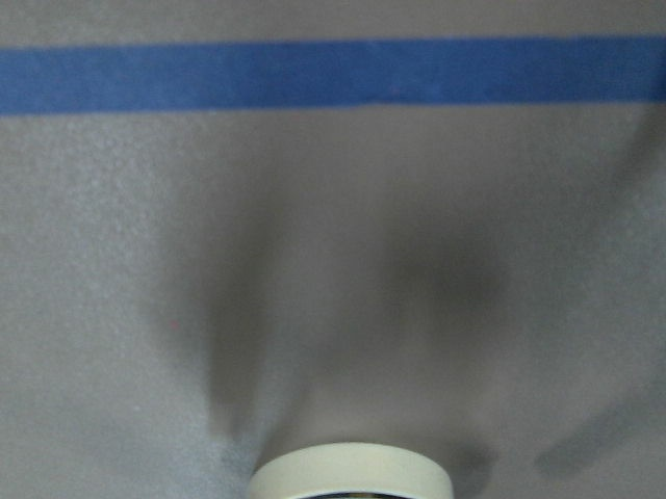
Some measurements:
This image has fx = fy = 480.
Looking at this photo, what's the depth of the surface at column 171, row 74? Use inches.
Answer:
3.0 inches.
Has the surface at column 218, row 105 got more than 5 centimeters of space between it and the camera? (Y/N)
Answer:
Y.
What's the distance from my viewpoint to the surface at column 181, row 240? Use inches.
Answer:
3.7 inches.
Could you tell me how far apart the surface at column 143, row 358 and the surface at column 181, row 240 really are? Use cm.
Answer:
3.8 centimeters.
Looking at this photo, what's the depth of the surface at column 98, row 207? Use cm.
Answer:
9.0 centimeters.
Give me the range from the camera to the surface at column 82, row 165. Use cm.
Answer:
8.5 centimeters.
